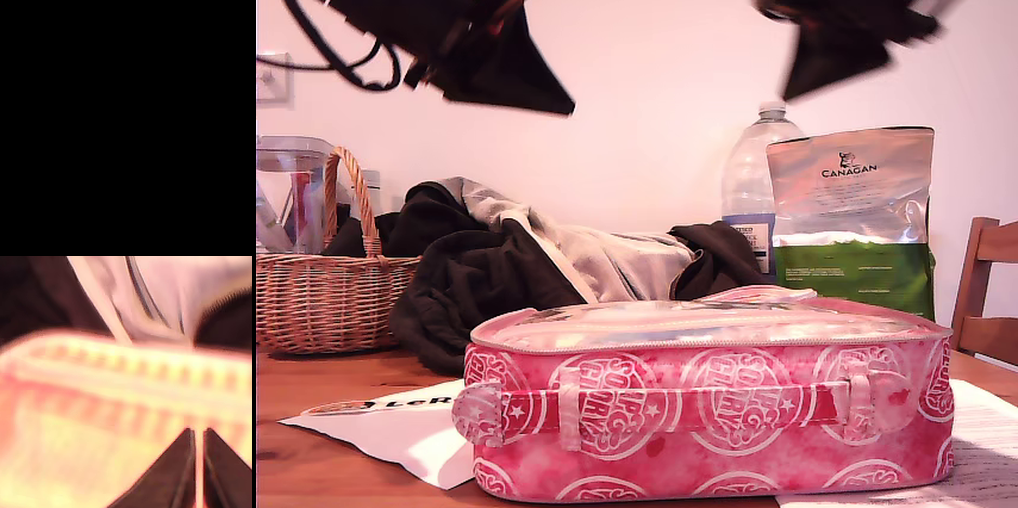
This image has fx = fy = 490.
Question: How far is the spot at pixel (150, 449) from the spot at pixel (64, 446)?
(A) 261 mm
(B) 62 mm
(C) 101 mm
(D) 162 mm
Answer: (B) 62 mm

Question: From where this photo was taken, how far away is the spot at pixel (217, 402)?
(A) 519 mm
(B) 741 mm
(C) 364 mm
Answer: (C) 364 mm

Question: How far off is the spot at pixel (231, 293) from whoever took this picture?
(A) 210 mm
(B) 382 mm
Answer: (B) 382 mm

Question: Any idea how far the spot at pixel (121, 265) is from the spot at pixel (217, 402)?
(A) 66 mm
(B) 313 mm
(C) 144 mm
Answer: (C) 144 mm

Question: How far do you reckon the spot at pixel (231, 293) is from the spot at pixel (70, 369)?
(A) 85 mm
(B) 51 mm
(C) 143 mm
Answer: (C) 143 mm

